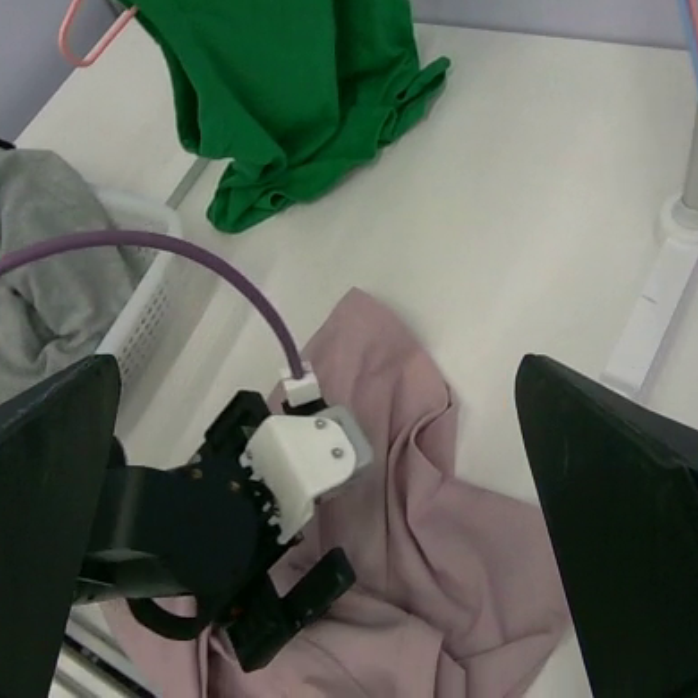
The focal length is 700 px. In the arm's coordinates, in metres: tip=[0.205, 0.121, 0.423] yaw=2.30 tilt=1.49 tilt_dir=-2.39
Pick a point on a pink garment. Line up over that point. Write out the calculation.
Pink garment: at (453, 612)
Where the gripper would land: (482, 639)
Offset right in the picture: about -0.017 m
Offset up in the picture: about 0.017 m
Picture right, in the arm's axes = (cos(yaw), sin(yaw)) = (cos(2.30), sin(2.30)) = (-0.666, 0.746)
Picture up, in the arm's axes = (-sin(yaw), cos(yaw)) = (-0.746, -0.666)
Move = offset right * picture right + offset up * picture up = -0.017 * (-0.666, 0.746) + 0.017 * (-0.746, -0.666) = (-0.001, -0.024) m
New position = tip + move = (0.205, 0.121) + (-0.001, -0.024) = (0.204, 0.097) m
Distance to move = sqrt((-0.001)^2 + (-0.024)^2) = 0.024 m
Lined up already (within 0.02 m)? 0.024 >= 0.02, so no
